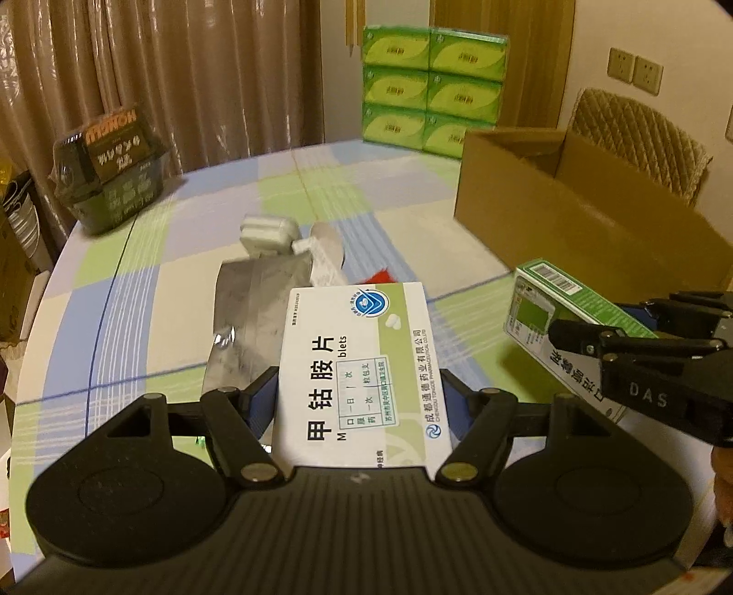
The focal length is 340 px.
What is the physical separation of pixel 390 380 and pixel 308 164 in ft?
1.729

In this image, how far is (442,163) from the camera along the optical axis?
1.934 ft

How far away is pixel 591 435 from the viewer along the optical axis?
0.069 meters

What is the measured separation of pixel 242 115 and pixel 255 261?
126.2 cm

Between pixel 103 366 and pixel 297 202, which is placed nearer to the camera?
pixel 103 366

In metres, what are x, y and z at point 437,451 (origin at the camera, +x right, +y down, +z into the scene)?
(0.028, 0.059, 0.114)

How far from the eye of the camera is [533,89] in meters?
0.737

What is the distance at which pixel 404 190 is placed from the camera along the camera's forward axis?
1.674 feet

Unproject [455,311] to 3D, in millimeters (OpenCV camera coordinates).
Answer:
(95, 19, 335)

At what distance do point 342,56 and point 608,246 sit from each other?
43.82 inches

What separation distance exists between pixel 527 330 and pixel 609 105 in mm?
838

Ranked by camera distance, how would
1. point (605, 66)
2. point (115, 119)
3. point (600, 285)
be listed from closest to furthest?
point (600, 285), point (115, 119), point (605, 66)

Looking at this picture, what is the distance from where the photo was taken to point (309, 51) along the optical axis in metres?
1.151

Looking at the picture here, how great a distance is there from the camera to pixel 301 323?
159 millimetres

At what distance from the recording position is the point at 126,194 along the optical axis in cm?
43.6

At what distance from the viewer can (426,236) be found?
42.2 cm

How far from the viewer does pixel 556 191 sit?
10.56 inches

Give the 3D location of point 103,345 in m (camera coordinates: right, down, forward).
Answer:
(-0.277, 0.058, 0.289)

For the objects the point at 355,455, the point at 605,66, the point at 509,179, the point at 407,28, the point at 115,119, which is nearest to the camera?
the point at 355,455

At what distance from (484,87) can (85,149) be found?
0.643 meters

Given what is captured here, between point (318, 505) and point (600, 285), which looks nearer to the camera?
point (318, 505)

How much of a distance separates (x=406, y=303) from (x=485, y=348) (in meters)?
0.173

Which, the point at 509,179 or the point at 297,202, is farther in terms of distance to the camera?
the point at 297,202
